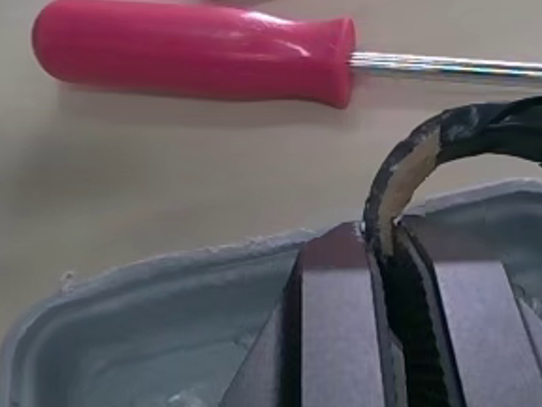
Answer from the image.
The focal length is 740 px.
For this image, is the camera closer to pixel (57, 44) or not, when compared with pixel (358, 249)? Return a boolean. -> False
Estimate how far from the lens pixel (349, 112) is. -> 19.9 cm.
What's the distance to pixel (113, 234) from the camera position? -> 19.5 cm.
